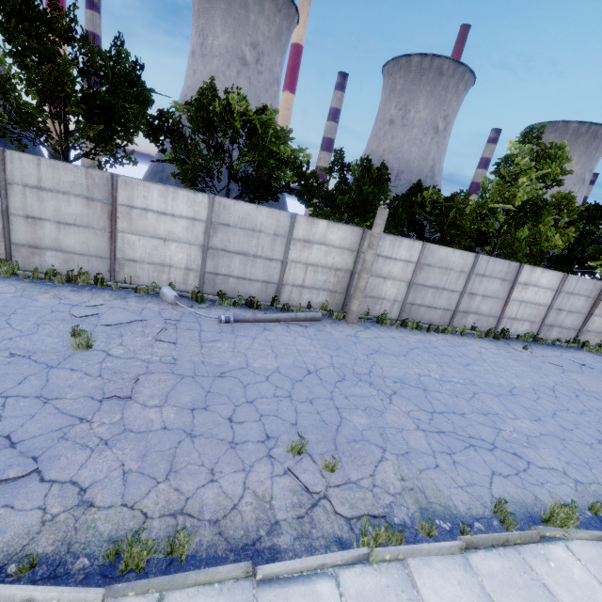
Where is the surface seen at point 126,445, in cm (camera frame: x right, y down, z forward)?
(-277, 229, 478)

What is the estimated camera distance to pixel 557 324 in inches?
650

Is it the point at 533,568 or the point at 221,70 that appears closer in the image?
the point at 533,568

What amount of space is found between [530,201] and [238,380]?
1842 cm

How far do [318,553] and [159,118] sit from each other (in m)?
16.1

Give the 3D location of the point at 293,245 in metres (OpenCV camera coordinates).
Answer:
(-0.31, -2.17, 11.84)

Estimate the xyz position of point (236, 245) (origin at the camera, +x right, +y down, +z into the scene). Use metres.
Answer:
(-2.43, -2.11, 11.36)

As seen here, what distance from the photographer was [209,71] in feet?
209

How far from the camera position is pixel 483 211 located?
54.5ft

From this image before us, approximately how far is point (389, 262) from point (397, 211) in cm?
416

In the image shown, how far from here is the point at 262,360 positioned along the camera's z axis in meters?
8.11

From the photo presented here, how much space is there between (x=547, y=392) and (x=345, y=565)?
10099mm

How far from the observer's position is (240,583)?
3428 mm

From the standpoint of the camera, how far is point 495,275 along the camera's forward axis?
1462 cm

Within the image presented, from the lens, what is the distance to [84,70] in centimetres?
1285

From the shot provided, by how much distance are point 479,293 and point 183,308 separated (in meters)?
13.5

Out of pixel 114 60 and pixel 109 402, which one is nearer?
pixel 109 402

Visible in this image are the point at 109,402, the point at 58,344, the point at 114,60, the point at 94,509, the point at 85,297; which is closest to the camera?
the point at 94,509

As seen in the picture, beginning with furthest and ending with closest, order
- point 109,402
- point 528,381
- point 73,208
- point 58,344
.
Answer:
point 528,381 > point 73,208 > point 58,344 > point 109,402

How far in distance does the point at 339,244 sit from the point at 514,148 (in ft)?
41.5

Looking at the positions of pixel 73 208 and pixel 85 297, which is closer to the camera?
pixel 85 297

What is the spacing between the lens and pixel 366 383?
8.19 meters

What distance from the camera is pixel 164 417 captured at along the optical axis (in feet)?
18.0
